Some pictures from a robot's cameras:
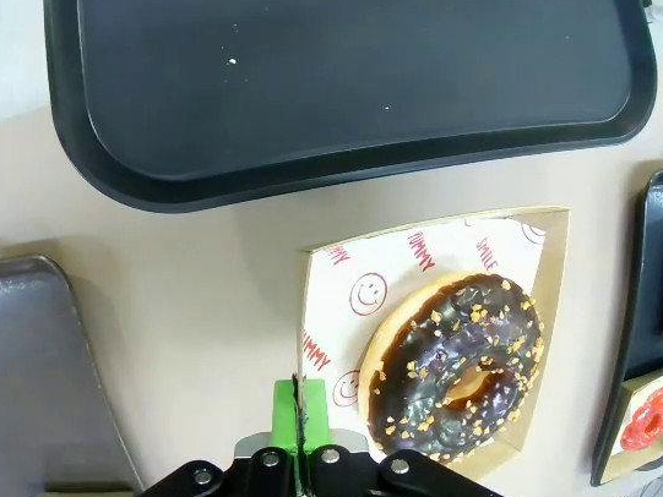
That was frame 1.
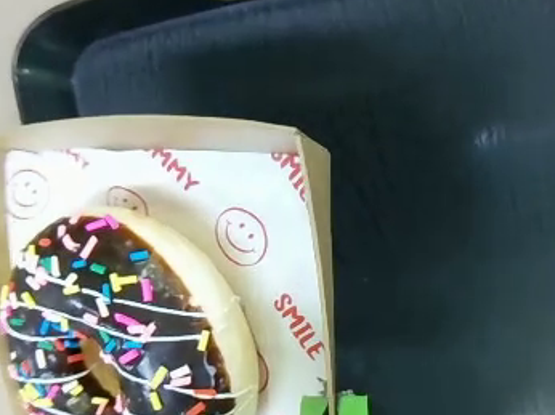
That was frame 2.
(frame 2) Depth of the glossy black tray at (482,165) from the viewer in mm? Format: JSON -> {"answer_mm": 246}
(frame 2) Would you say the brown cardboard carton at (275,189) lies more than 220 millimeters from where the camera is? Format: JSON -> {"answer": false}
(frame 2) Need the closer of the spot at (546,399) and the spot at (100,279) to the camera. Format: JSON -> {"answer": "spot at (100,279)"}
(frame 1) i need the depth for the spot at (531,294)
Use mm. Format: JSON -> {"answer_mm": 187}
